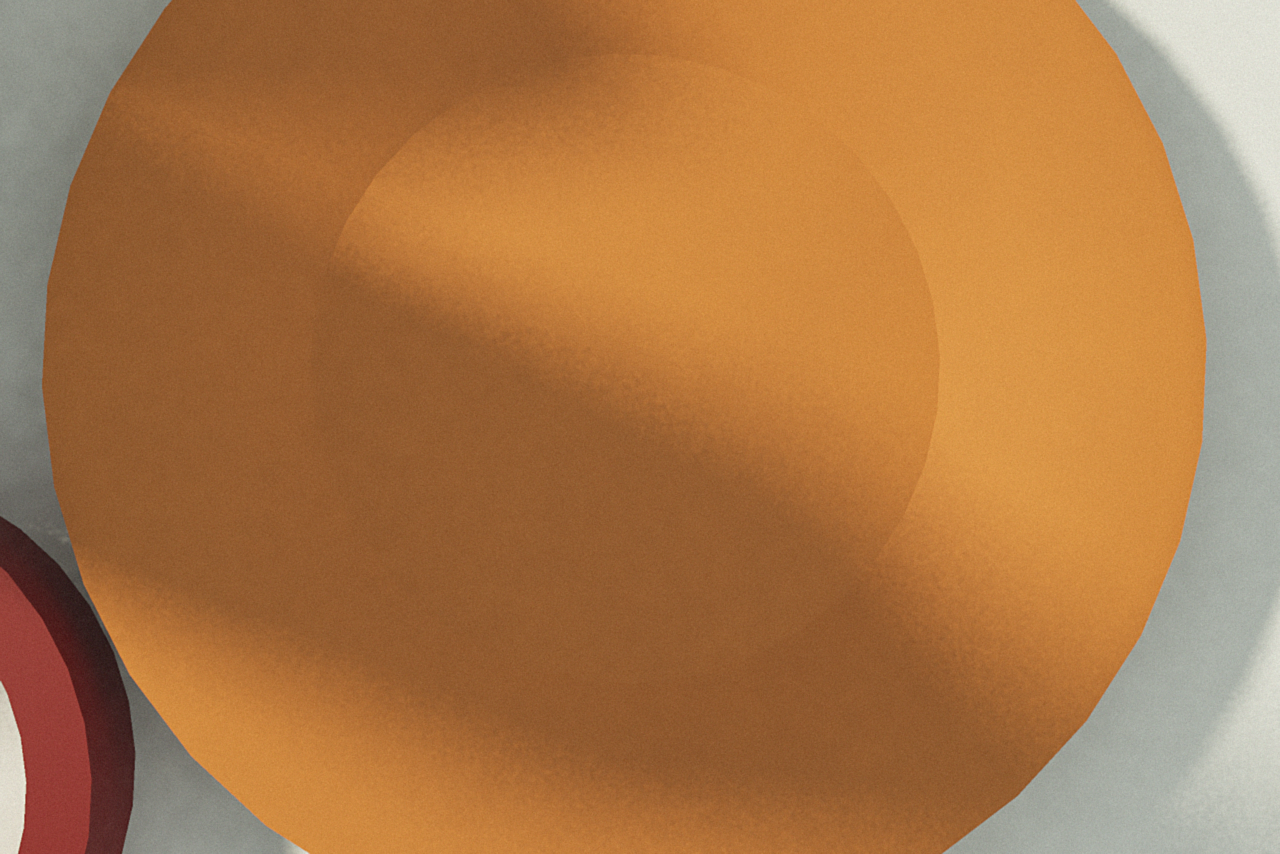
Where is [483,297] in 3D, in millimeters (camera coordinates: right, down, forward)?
(-25, -20, 296)

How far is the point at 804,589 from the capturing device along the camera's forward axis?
0.968ft

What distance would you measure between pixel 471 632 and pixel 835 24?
0.363ft

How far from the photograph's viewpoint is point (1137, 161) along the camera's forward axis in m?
0.283

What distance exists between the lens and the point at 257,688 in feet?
0.935

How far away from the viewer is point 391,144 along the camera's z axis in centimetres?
29.6

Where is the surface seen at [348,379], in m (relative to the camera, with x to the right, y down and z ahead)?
(-0.046, -0.007, 0.296)

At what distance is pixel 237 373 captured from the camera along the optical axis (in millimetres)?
291

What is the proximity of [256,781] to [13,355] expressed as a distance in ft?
0.261

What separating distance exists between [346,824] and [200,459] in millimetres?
60

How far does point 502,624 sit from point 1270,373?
0.129 m

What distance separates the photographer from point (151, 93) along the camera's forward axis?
0.284 meters

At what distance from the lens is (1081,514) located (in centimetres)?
28.6

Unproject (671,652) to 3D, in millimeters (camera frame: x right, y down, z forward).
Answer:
(5, 35, 295)

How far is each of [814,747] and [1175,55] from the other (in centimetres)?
12.4

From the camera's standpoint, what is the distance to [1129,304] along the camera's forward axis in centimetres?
28.5

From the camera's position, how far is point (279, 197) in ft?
0.956

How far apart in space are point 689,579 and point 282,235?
83 millimetres
